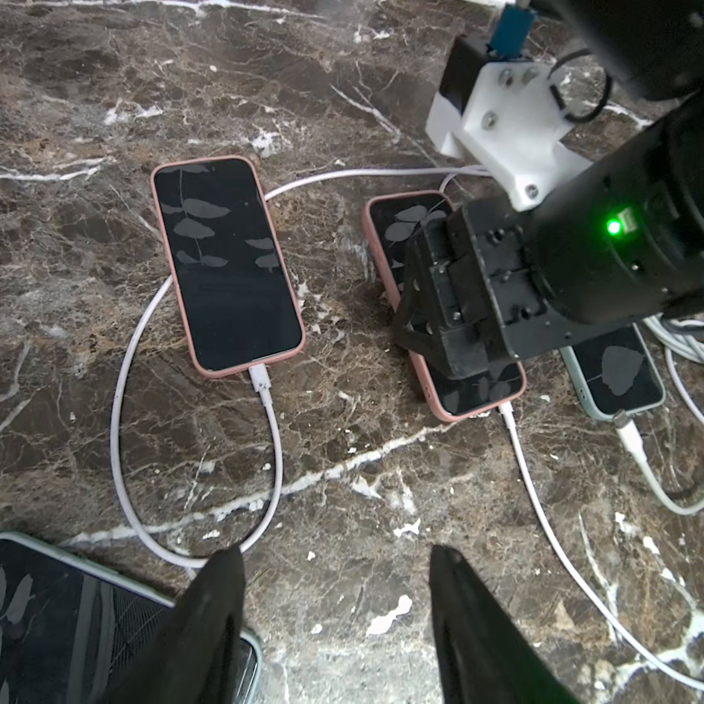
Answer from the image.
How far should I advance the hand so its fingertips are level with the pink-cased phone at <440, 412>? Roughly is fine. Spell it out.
Fifteen centimetres
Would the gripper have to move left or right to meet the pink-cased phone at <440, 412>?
Right
